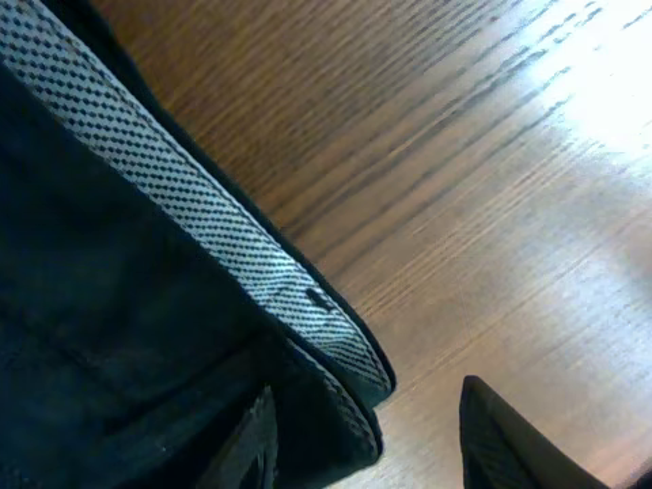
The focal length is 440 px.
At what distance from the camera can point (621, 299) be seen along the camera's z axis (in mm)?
188

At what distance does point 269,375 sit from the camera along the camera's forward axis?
0.150m

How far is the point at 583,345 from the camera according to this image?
198 millimetres

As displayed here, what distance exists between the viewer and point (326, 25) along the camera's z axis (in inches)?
4.32

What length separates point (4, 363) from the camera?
13.5cm

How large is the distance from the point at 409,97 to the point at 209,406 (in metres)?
0.120

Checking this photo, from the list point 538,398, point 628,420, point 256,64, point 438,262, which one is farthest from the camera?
point 628,420

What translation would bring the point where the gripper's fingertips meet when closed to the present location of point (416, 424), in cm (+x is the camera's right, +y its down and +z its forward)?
(3.2, 4.8, 10.2)

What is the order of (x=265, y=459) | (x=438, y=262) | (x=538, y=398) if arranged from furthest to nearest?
(x=538, y=398) → (x=438, y=262) → (x=265, y=459)

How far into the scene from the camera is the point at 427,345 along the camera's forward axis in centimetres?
17.4

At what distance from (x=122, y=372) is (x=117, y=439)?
0.030 m

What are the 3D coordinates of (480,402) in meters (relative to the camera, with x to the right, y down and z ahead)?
(0.028, 0.028, 0.076)

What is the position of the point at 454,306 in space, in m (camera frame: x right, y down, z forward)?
(0.050, 0.024, 0.166)

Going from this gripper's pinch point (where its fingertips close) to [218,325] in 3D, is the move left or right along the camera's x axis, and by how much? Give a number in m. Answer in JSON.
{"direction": "left", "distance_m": 0.042}

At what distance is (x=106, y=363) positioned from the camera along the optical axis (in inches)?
5.59

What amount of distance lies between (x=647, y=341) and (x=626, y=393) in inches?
1.54

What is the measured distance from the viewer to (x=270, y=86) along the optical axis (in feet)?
0.375

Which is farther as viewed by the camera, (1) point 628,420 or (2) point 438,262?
(1) point 628,420

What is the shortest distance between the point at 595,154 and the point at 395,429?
14.1 cm

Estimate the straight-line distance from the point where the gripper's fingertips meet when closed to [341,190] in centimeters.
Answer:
6.3

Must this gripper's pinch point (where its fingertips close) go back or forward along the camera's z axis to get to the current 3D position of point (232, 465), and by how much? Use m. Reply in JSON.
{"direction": "back", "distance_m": 0.025}

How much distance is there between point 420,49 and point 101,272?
0.349 ft

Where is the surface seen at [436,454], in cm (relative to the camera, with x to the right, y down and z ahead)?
(5.5, 10.4, 21.3)

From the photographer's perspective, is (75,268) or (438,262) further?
(438,262)

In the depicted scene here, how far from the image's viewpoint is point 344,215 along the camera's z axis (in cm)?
13.7

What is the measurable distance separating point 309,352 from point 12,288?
0.271ft
